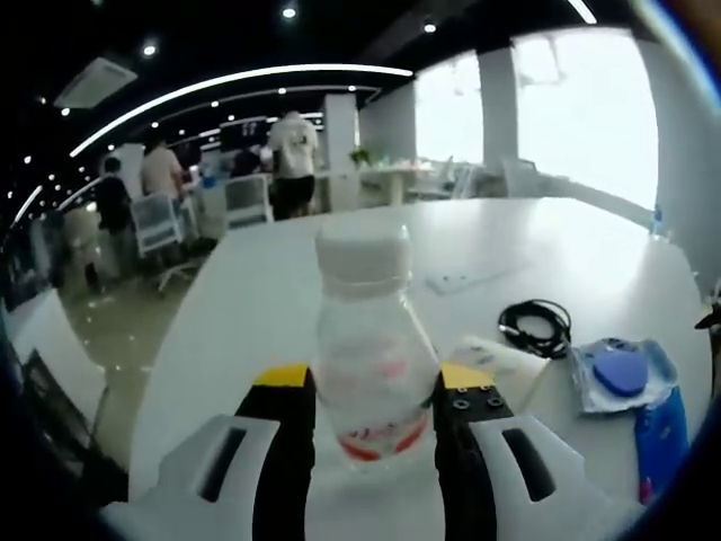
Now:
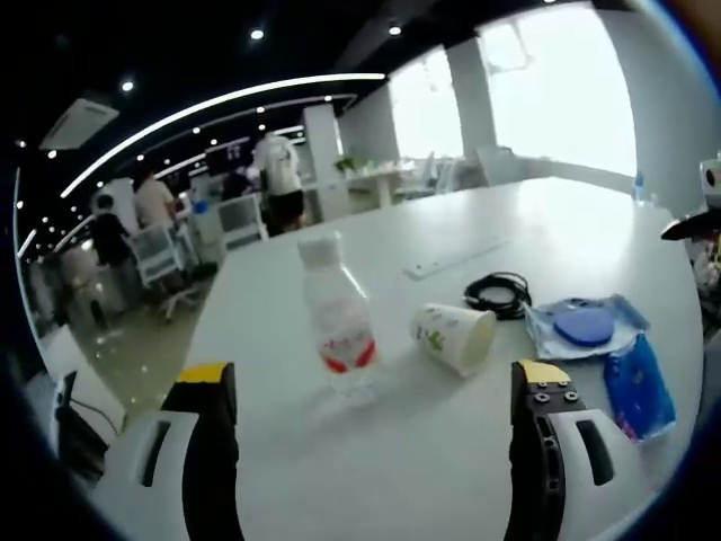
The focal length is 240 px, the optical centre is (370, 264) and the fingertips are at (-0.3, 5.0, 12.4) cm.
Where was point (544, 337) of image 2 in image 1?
[588, 385]
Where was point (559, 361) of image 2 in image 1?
[601, 414]
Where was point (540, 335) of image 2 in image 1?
[584, 382]
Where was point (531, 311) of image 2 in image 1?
[574, 352]
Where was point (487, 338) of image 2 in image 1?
[529, 383]
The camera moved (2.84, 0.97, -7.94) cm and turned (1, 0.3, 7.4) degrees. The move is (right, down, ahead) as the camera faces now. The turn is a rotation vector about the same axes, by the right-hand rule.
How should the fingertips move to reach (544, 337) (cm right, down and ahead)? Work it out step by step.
In image 1: (588, 385)
Lens distortion: too large to triangulate
Depth ≈ 22.4 cm
Right of the camera ≈ 21.1 cm
Down from the camera ≈ 8.9 cm
From the fingertips = (right, down, depth) − fingertips = (21.1, 8.9, 22.4) − (-0.3, 5.0, 12.4) = (21.4, 3.9, 10.0) cm
Between the fingers? no
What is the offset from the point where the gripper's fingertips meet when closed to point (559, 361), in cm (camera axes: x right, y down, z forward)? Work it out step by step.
In image 1: (601, 414)
Lens distortion: too large to triangulate
Depth ≈ 19.3 cm
Right of the camera ≈ 21.6 cm
Down from the camera ≈ 11.1 cm
From the fingertips = (right, down, depth) − fingertips = (21.6, 11.1, 19.3) − (-0.3, 5.0, 12.4) = (21.9, 6.1, 6.9) cm
Between the fingers? no
